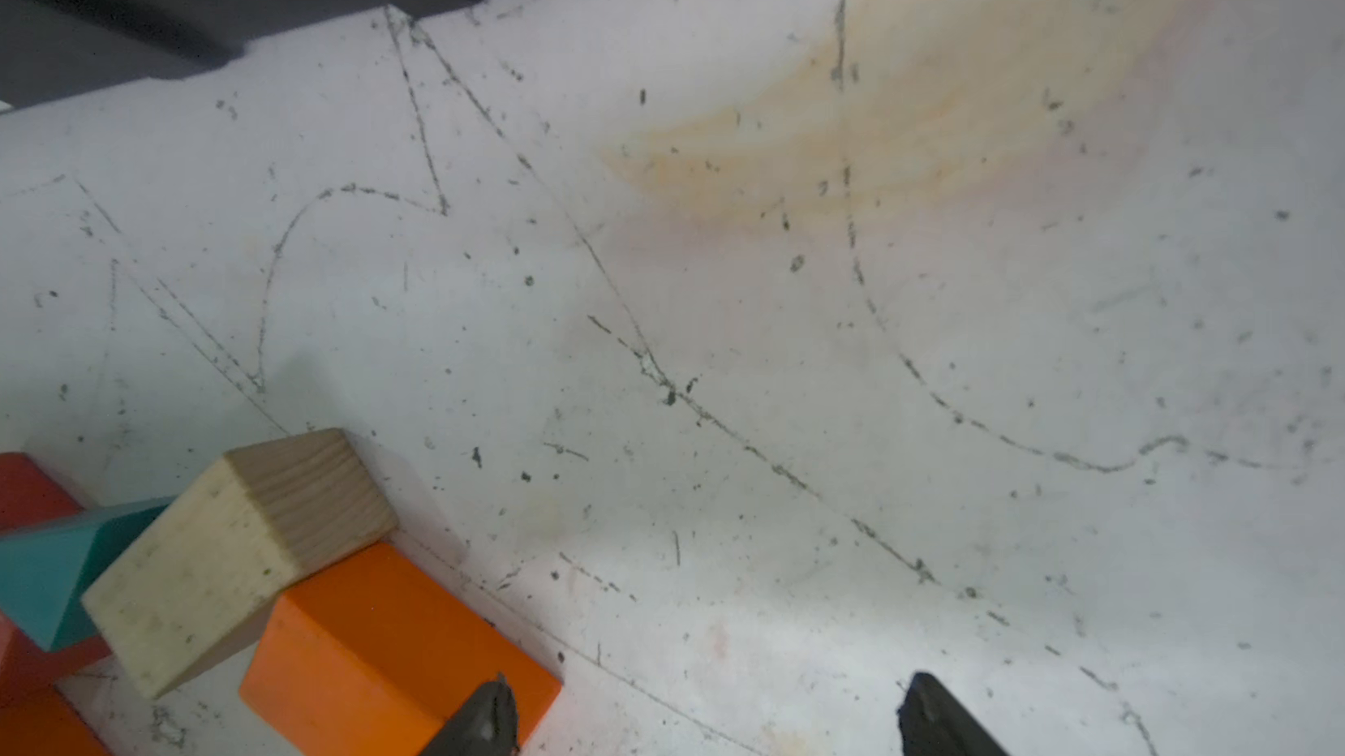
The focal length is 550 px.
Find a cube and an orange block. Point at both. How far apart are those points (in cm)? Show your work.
Cube: at (283, 505), depth ≈ 11.9 cm
Orange block: at (375, 655), depth ≈ 11.7 cm
Offset across the image ≈ 3.6 cm
Depth offset = 11.9 - 11.7 = 0.2 cm
Distance = √(offset across the image² + depth offset²) = √(3.6² + 0.2²) = 3.6 cm
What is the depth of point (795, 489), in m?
0.121
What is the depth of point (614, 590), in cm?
13.3
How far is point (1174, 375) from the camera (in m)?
0.103
